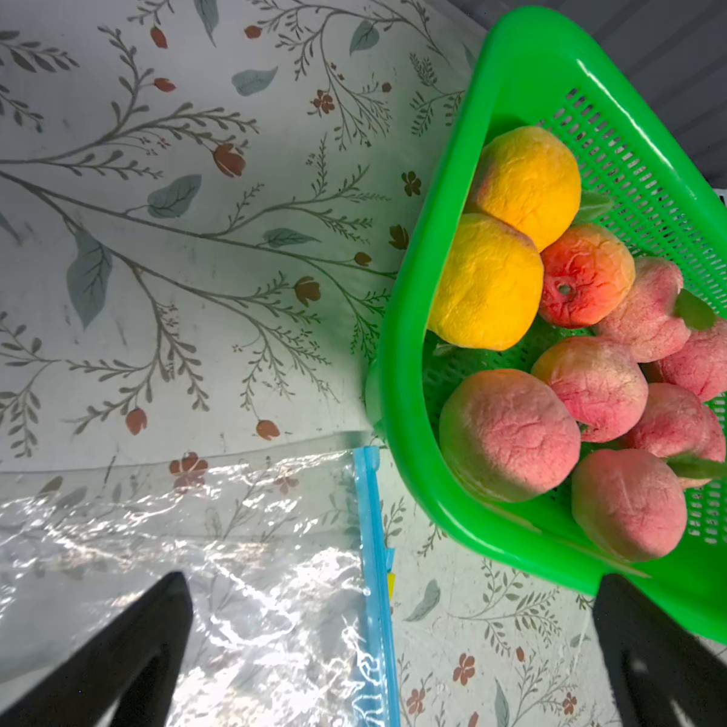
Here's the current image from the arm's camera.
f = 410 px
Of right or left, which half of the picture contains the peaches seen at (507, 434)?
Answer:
right
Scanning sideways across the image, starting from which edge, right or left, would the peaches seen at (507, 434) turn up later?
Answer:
left
